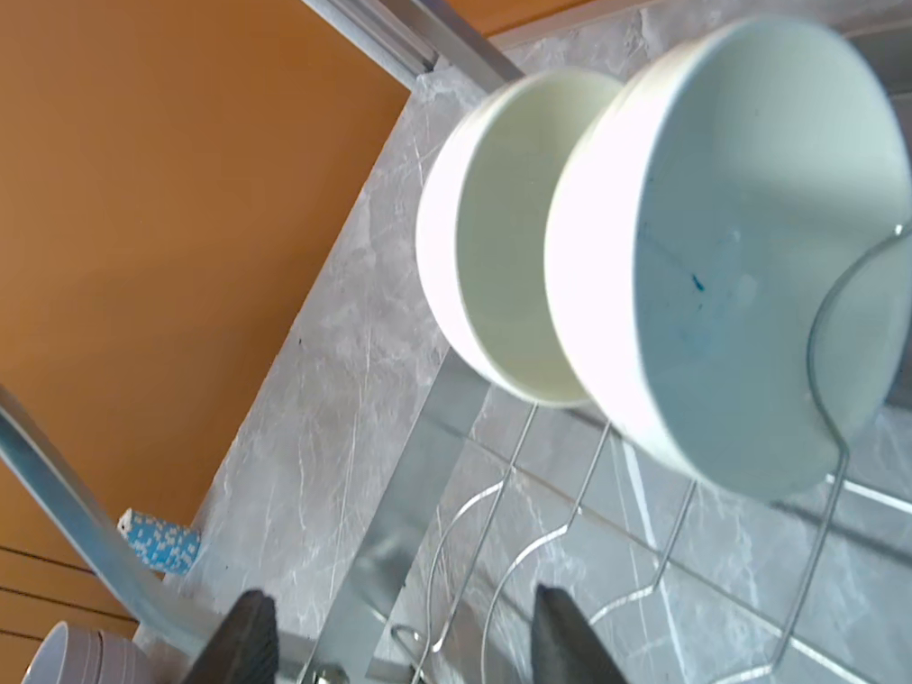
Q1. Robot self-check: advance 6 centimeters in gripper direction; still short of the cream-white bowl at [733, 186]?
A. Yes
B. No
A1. A.

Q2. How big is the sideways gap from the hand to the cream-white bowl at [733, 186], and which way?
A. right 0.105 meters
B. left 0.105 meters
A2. A.

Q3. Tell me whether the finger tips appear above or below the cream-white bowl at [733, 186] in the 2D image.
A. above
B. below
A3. B.

